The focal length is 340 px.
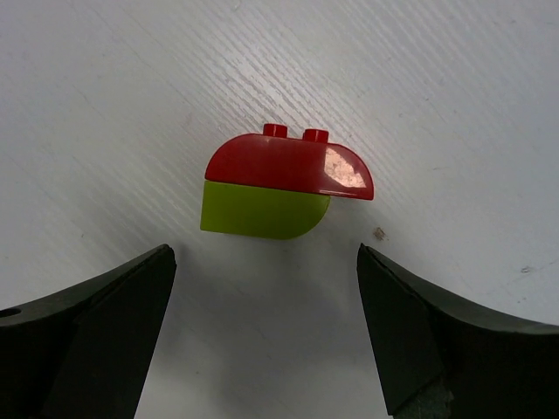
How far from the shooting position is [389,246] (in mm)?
163

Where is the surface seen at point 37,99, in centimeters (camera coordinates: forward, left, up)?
(15.5, 11.1, 5.3)

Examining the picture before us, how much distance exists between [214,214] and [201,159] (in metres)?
0.038

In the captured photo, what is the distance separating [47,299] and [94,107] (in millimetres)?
102

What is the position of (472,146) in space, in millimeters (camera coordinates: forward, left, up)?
(155, -88, 31)

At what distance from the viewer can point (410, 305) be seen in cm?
9.0

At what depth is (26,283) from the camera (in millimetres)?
169

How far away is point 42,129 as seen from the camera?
0.515 feet

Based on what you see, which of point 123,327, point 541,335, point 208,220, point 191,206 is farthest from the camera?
point 191,206

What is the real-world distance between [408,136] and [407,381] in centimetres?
10.5

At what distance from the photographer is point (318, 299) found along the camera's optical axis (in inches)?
6.61

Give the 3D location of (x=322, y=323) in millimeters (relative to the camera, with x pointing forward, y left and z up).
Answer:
(170, -21, -54)

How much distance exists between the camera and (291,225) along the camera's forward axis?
0.430 ft

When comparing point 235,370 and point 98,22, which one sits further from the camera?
point 235,370

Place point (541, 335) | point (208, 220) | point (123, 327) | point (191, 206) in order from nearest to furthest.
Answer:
point (541, 335) < point (123, 327) < point (208, 220) < point (191, 206)

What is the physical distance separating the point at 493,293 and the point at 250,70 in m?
0.157

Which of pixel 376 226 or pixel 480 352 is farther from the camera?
pixel 376 226

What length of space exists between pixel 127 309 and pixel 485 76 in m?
0.171

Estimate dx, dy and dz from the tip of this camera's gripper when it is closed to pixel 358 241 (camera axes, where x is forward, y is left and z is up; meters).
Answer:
(0.013, -0.044, 0.004)

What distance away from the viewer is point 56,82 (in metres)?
0.153

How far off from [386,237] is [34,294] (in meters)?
0.177

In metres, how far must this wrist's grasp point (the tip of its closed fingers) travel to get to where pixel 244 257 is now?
0.020

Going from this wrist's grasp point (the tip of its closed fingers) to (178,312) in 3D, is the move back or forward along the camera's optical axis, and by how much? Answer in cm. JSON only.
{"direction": "forward", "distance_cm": 2.1}

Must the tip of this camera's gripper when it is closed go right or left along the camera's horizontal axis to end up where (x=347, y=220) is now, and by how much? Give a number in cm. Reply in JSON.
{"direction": "right", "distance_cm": 3.8}

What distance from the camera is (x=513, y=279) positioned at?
0.165m

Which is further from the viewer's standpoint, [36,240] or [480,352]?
[36,240]

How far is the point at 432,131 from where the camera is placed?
0.154 meters
